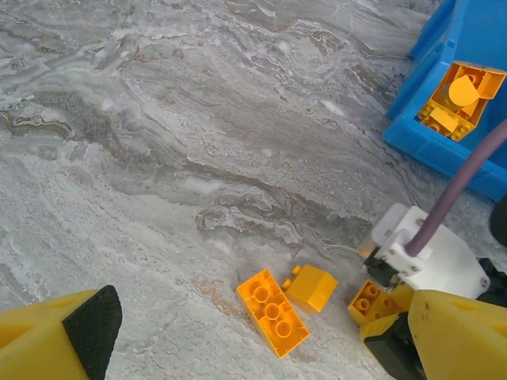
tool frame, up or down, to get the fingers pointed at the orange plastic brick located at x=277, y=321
The gripper should go down.
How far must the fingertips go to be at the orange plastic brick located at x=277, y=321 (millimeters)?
Close to 176 mm.
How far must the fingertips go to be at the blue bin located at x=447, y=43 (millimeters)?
Close to 342 mm.
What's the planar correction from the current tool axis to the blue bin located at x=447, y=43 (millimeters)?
Shift 188 mm right and 72 mm up.
